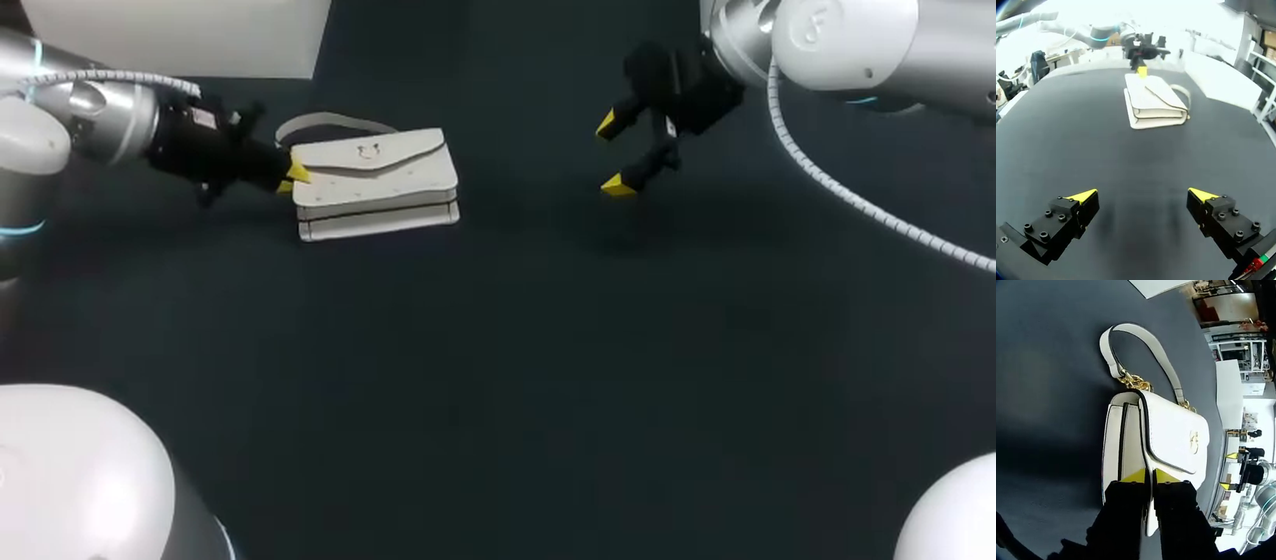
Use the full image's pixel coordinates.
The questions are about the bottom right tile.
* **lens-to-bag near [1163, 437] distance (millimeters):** 119
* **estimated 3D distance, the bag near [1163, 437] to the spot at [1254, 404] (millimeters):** 5962
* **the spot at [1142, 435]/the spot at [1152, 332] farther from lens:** spot at [1152, 332]
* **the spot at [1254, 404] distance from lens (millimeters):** 3777
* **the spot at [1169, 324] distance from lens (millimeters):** 242
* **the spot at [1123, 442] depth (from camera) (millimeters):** 124
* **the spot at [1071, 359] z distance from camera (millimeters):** 108
